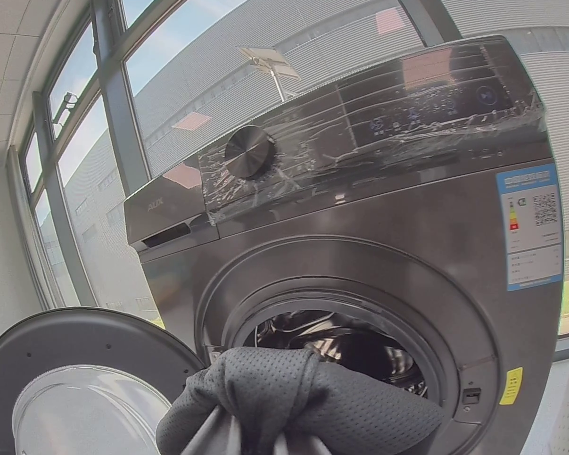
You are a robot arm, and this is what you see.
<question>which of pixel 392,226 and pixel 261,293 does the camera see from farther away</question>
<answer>pixel 261,293</answer>
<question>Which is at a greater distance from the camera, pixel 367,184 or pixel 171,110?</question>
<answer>pixel 171,110</answer>
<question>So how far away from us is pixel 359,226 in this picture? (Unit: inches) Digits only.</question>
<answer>9.6</answer>
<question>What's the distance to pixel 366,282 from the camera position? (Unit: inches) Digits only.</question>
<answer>10.1</answer>
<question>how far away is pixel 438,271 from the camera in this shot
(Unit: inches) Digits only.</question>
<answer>8.7</answer>
